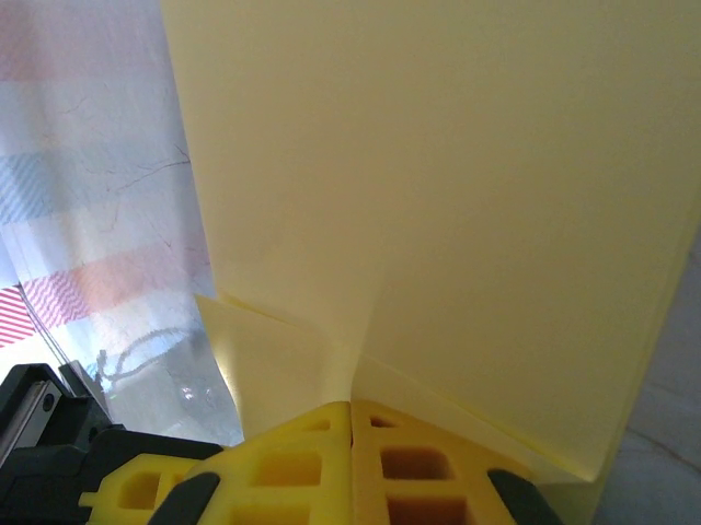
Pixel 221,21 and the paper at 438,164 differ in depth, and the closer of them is the paper at 438,164.
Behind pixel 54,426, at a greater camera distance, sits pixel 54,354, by 36 cm.
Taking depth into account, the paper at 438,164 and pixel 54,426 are 16 cm apart.
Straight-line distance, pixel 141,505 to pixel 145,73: 12 cm.
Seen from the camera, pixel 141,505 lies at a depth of 12 cm.
